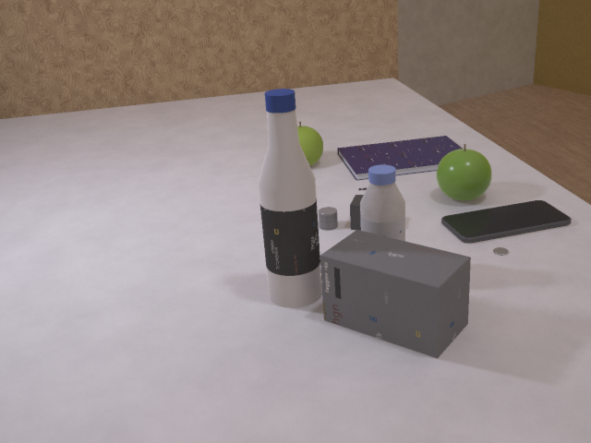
Input: Is the distance from the camera to the cylinder at (328, 218) smaller than the distance from the camera to the box at (396, 291)? (yes/no)
Output: No.
Input: Roughly how much farther back than the phone at (504, 221) is the book at (397, 155)? I need it in inches.
Output: 10.1 in.
Input: is the spot at (243, 101) further away than 100 in from cam
(yes/no)
Output: No.
Input: The box at (396, 291) is how far from the phone at (504, 221)? I need it in inches.
Output: 12.3 in.
Input: State how much farther from the camera the spot at (460, 144) is than the spot at (440, 171). I need it in inches.
Output: 9.7 in.
Input: I'd like to know the distance between the book at (397, 155) and the cylinder at (328, 218). I need it in inches.
Output: 11.3 in.
Input: Where along the depth axis is the spot at (426, 160), counting from the camera? I need it in inches.
Output: 43.9 in.
Input: Give me the depth of the spot at (271, 216). I need it in inches.
Output: 27.8 in.
